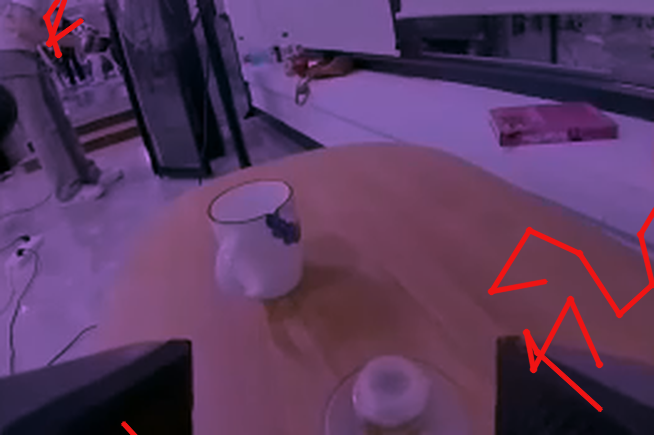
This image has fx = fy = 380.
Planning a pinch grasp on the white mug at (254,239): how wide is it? ~2.8 inches
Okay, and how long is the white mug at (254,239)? ~4.3 inches
